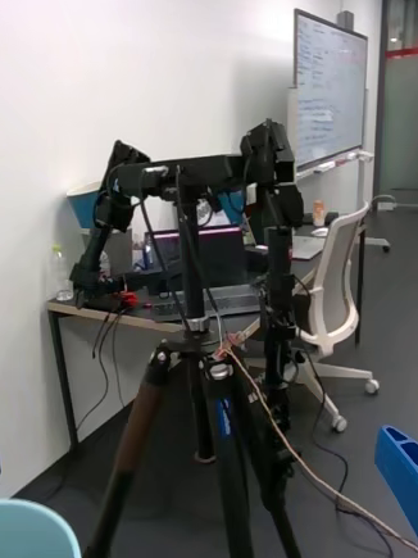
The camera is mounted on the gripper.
(1) Can you tell how far point x=403, y=35 is from the camera? I need it in feet. Roughly is fine. Tell me briefly.
Solution: It's 19 feet away.
(2) Can you tell how far point x=386, y=163 is from the camera? I need it in feet. Roughly is fine. Tell me briefly.
Solution: It's 21 feet away.
(3) Can you tell how far point x=157, y=205 is from the camera? I need it in feet. Roughly is fine. Tell me briefly.
Solution: It's 8 feet away.
(4) Can you tell how far point x=23, y=312 is from the camera? I need it in feet. Roughly is fine. Tell me briefly.
Solution: It's 6 feet away.
